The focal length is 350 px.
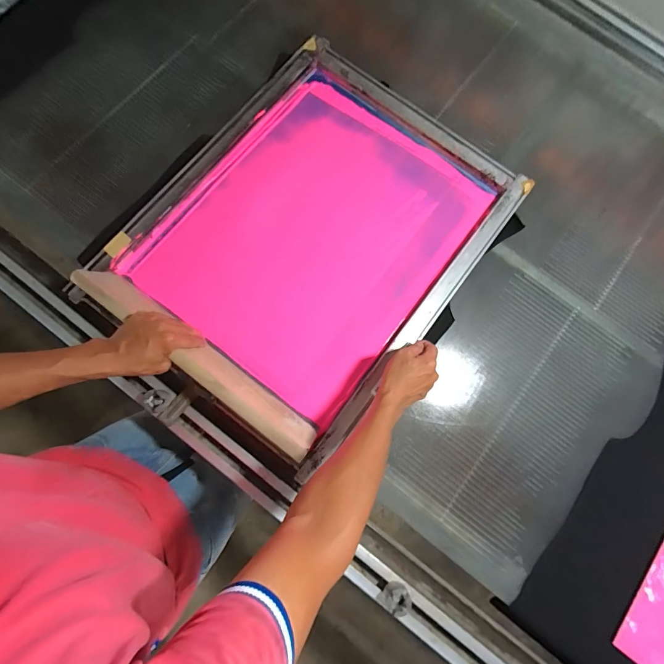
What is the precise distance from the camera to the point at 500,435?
634 millimetres

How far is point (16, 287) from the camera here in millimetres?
605

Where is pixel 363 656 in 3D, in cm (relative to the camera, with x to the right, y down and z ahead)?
(10.5, 107.5, 115.8)

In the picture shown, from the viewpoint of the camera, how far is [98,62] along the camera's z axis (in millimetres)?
702

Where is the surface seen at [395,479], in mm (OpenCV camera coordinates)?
(112, 259, 612)

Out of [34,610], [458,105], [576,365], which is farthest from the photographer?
[458,105]

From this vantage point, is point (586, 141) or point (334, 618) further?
point (334, 618)

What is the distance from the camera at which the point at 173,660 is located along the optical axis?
0.20m

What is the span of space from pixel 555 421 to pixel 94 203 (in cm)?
95.4

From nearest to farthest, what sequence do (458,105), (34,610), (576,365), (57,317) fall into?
(34,610) < (57,317) < (576,365) < (458,105)

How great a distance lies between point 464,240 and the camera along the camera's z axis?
68.6cm

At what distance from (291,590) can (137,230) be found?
0.61m

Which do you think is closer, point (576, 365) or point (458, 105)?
point (576, 365)

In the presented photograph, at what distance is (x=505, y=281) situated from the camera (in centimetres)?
68.0

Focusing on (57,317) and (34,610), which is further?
(57,317)

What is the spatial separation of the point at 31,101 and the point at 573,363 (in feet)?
3.70

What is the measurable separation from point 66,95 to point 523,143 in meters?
0.93

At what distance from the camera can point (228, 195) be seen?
712 millimetres

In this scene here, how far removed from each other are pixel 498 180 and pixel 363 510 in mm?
665

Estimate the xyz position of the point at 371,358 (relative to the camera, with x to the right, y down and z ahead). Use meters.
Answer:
(0.073, 0.050, 0.652)

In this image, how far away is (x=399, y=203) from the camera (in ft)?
2.35

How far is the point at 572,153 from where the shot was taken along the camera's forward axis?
0.75m

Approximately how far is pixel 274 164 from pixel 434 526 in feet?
2.45
